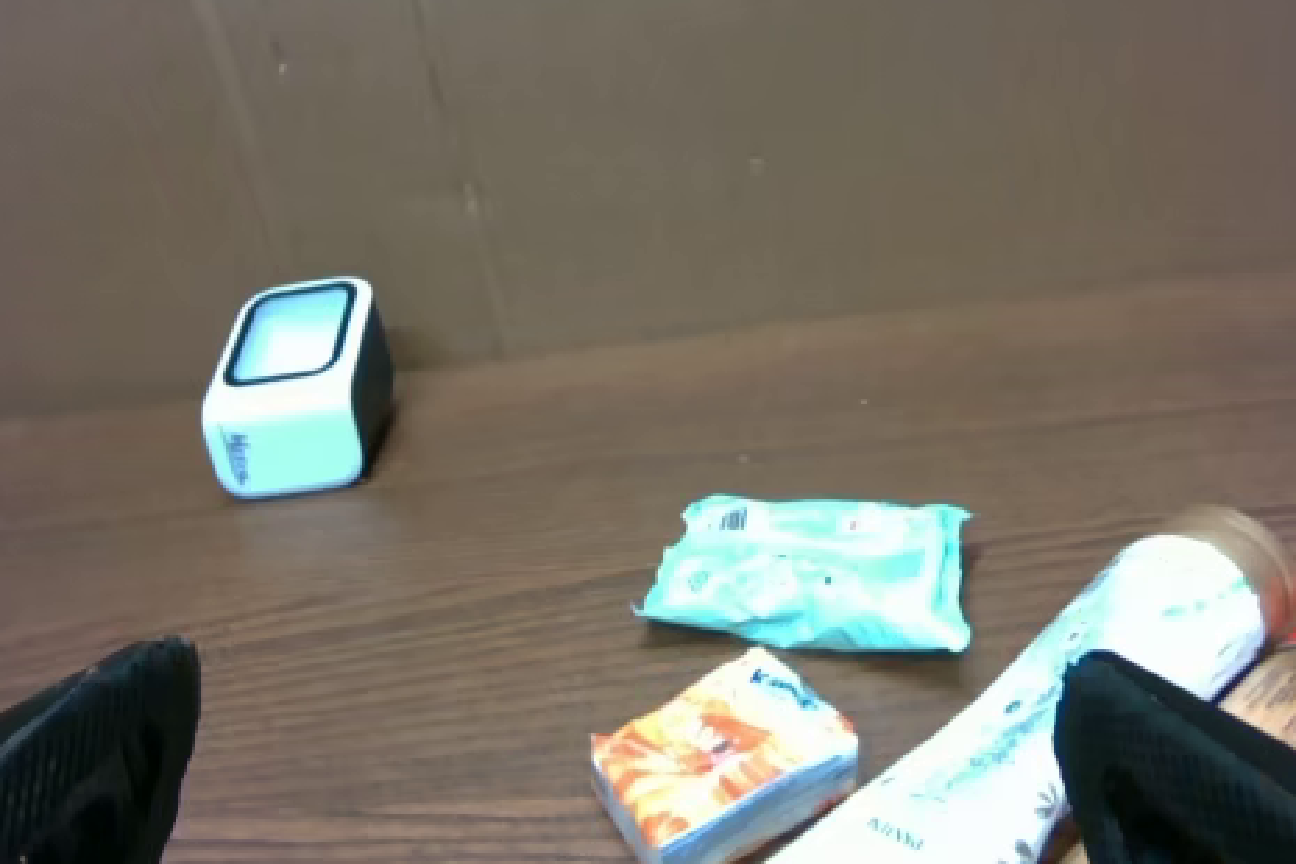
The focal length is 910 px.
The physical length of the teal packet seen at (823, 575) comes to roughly 0.117 m.
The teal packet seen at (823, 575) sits 0.349 m from the camera.
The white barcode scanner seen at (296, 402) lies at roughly 0.515 m from the camera.
